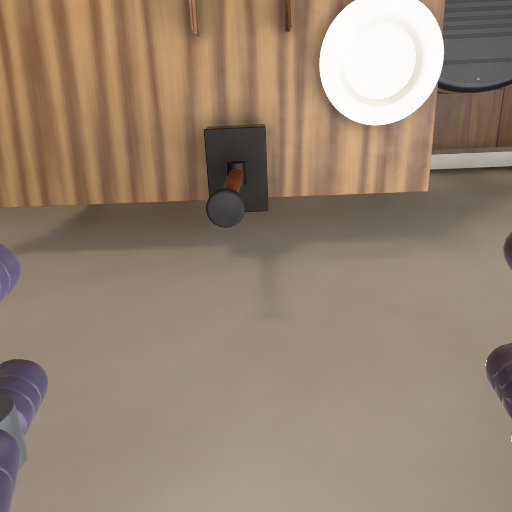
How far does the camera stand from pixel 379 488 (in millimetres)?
334

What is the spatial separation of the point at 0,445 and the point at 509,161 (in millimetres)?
1703

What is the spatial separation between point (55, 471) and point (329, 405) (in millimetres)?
243

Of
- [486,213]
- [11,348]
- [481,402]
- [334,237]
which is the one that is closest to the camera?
[481,402]

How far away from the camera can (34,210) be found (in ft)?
4.072

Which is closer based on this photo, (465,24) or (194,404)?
(194,404)

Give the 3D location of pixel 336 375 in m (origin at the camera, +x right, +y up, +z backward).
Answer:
(0.084, -0.125, -0.468)

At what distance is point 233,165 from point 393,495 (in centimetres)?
50.9

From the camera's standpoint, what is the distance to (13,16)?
0.718 m

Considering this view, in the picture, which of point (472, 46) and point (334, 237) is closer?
point (334, 237)

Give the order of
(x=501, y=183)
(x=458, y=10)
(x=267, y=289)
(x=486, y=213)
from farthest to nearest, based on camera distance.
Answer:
1. (x=501, y=183)
2. (x=458, y=10)
3. (x=486, y=213)
4. (x=267, y=289)

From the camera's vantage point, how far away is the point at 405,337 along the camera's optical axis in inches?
20.97

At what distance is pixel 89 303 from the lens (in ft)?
2.163

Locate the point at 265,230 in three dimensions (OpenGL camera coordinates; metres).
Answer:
(0.021, 0.055, -0.968)

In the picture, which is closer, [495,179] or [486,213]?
[486,213]

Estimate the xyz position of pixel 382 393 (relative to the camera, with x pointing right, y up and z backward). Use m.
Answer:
(0.124, -0.135, -0.437)

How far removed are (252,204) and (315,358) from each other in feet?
1.103

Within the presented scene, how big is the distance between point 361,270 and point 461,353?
0.846ft

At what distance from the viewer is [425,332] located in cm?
54.1

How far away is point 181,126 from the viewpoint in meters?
0.774

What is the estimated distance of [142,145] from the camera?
2.577 ft

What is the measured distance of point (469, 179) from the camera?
1384 mm

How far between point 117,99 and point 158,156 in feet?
0.374
